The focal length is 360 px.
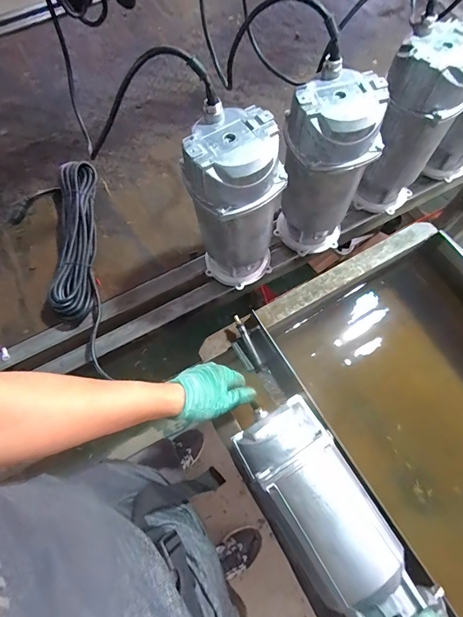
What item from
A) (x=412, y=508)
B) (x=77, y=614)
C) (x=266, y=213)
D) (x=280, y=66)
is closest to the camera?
(x=77, y=614)

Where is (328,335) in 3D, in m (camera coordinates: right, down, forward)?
(0.238, 0.065, 0.872)

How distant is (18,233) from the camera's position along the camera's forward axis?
30.02 inches

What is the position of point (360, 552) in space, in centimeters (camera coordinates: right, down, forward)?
(15.0, 28.3, 41.2)

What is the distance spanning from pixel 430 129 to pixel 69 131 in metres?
0.777

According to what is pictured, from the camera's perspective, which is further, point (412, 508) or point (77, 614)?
point (412, 508)

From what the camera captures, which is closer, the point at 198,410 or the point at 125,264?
the point at 198,410

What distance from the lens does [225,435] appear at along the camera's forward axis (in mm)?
594

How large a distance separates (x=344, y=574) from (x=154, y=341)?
0.467 metres

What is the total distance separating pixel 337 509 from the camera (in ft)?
1.419

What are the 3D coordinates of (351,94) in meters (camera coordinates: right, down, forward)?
(0.159, -0.285, 0.472)

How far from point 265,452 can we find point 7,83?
1.125 m

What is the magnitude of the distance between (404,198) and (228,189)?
0.473 metres

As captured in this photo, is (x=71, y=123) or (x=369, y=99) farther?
(x=71, y=123)

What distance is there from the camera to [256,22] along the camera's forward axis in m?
1.030

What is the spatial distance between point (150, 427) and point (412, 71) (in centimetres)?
131.2

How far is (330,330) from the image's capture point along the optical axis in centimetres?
87.1

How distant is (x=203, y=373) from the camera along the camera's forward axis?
1.706 feet

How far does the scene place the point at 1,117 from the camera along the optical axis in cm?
91.5

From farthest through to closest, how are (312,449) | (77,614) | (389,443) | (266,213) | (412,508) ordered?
(389,443)
(412,508)
(266,213)
(312,449)
(77,614)

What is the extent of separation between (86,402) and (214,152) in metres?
0.334

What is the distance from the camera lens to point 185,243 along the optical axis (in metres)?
0.731

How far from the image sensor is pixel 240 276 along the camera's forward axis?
0.678m
